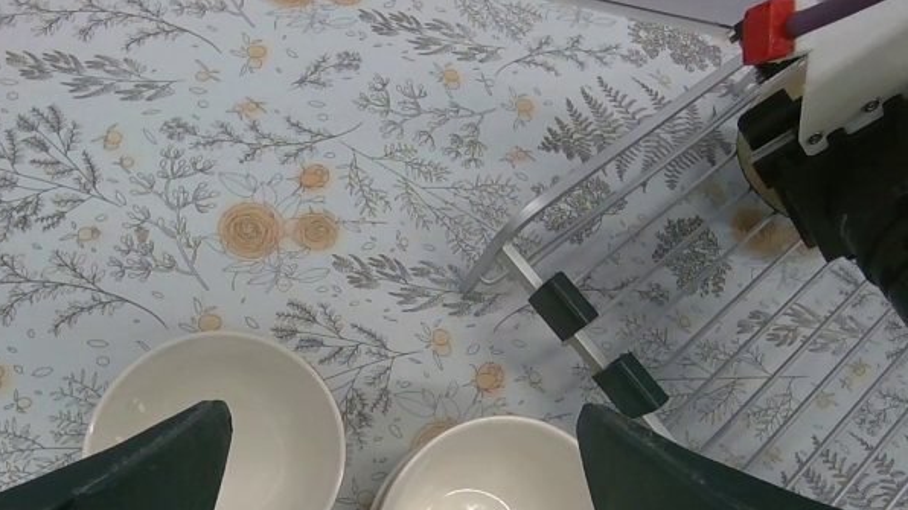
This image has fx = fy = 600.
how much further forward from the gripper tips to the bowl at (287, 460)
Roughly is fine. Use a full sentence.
The bowl at (287, 460) lies ahead of the gripper tips, along the gripper axis, by 8 centimeters.
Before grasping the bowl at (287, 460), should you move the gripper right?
No
